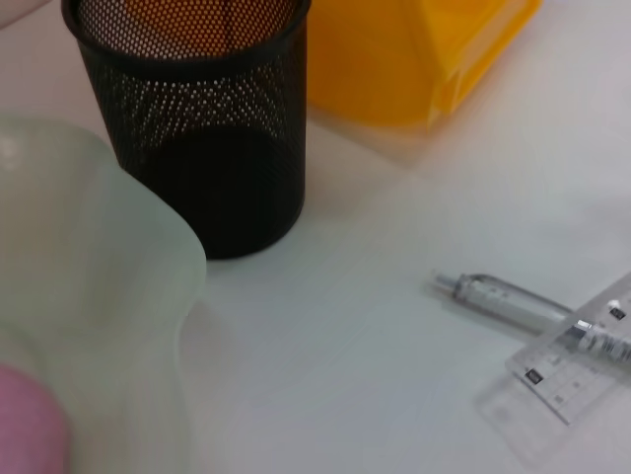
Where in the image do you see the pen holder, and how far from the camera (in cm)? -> (206, 127), 20.5 cm
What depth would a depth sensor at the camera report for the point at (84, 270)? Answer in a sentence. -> The depth at the point at (84, 270) is 23.5 cm.
